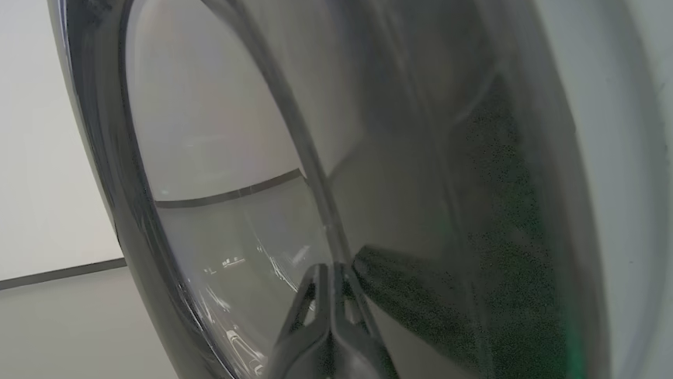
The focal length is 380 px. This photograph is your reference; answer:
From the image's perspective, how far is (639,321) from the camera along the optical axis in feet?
0.375

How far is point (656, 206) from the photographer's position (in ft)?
0.346

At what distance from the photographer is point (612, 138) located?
0.110 metres

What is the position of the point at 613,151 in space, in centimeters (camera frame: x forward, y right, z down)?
(11.1, 8.0, -1.1)

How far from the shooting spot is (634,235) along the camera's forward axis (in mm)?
112

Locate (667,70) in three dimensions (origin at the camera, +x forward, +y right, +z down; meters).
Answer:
(0.095, 0.081, -0.029)

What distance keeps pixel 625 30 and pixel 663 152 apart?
0.033m

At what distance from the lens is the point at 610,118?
11.0 centimetres

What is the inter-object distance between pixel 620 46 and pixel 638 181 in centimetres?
3.7

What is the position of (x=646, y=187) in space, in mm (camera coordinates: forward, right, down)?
(107, 86, 0)

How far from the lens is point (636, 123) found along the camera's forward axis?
0.346 feet

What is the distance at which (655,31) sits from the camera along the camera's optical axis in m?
0.094

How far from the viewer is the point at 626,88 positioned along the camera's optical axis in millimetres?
105

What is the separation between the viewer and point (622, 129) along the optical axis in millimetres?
109
